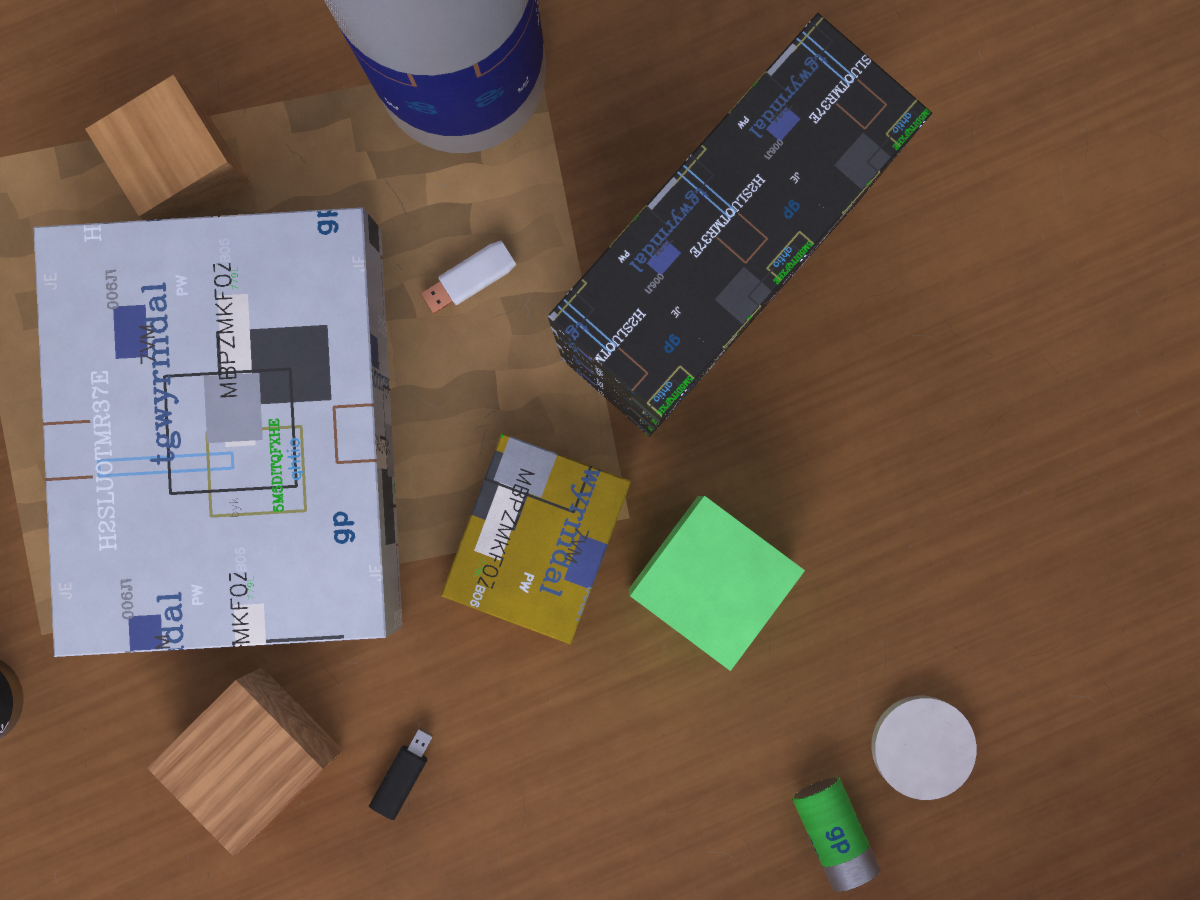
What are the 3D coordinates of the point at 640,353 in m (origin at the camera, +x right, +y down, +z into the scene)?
(0.016, -0.038, 0.639)

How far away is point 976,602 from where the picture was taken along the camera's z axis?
2.744 feet

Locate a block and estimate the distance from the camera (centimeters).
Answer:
(167, 153), 79.5 centimeters

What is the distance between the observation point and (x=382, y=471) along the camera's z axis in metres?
0.795

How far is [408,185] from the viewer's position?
2.770ft

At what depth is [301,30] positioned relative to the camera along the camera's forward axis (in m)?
0.847

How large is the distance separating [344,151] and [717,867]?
41.2 cm

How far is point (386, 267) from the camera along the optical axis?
843mm

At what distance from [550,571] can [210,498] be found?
167 mm

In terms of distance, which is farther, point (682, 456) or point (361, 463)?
point (682, 456)

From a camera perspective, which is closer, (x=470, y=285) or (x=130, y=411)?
(x=130, y=411)

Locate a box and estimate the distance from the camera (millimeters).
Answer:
(535,538), 811 millimeters

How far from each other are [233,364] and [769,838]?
0.356 m

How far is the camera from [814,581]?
2.746 ft

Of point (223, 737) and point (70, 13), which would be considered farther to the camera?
point (70, 13)

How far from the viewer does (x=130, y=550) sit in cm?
77.5

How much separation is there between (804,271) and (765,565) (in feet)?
0.530

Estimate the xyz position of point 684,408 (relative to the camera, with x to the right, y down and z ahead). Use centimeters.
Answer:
(4.3, -2.1, 84.0)

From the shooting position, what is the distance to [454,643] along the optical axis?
837 millimetres
